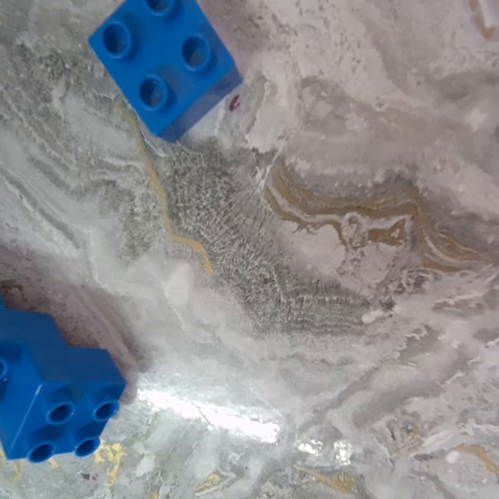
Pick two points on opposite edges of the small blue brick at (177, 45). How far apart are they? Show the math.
Real size ≈ 3.1 cm
Endpoints: (119, 86), (210, 23)
Size in pixels = √((210 - 119)² + (86 - 23)²) = 111 px
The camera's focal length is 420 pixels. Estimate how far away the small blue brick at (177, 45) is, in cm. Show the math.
Distance from the camera = focal length × real size / size in pixels = 420 × 3.1 / 111 = 11.7 cm
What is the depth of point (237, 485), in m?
0.177
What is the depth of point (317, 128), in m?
0.142
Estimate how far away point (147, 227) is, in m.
0.154
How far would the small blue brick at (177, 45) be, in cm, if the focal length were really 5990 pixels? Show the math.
Distance from the camera = focal length × real size / size in pixels = 5990 × 3.1 / 111 = 167.3 cm
